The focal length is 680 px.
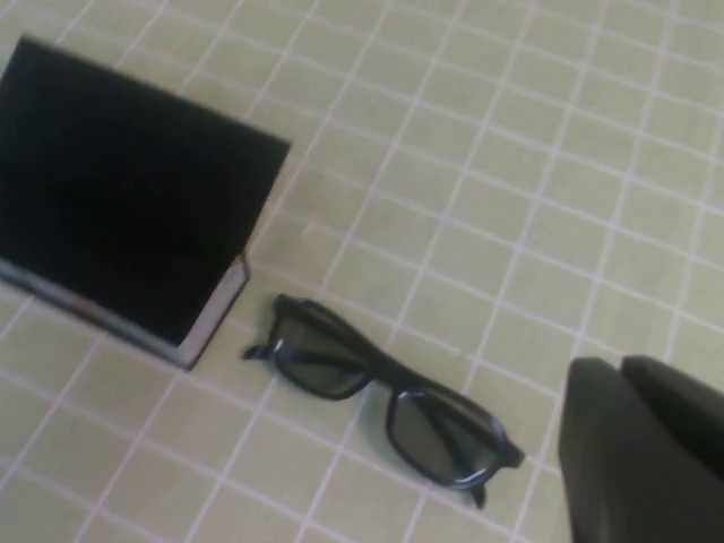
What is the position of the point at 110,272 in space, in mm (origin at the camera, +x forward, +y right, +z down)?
(359, -130, -7)

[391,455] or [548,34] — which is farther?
[548,34]

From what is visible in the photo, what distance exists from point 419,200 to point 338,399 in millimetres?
140

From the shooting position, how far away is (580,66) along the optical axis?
19.22 inches

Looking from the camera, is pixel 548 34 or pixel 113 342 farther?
pixel 548 34

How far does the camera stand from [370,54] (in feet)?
1.601

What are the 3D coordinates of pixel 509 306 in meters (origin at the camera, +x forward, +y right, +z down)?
(0.406, 0.089, 0.012)

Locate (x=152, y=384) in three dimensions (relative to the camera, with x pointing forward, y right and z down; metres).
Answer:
(0.379, -0.114, 0.054)

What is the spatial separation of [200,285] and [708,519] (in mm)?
306

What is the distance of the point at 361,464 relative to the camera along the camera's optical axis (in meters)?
0.365

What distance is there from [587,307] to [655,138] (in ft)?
0.456

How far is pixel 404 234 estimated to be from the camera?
424 millimetres

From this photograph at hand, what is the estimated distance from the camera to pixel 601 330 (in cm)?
40.1

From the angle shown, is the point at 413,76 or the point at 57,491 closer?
the point at 57,491

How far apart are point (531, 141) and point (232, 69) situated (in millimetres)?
211

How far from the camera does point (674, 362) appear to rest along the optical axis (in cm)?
39.5

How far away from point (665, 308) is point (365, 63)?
25.6cm

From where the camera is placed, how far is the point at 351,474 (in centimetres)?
36.2

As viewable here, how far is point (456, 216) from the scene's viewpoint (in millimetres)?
431

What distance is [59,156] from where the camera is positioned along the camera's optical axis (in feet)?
1.255

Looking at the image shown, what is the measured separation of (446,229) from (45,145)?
0.776ft
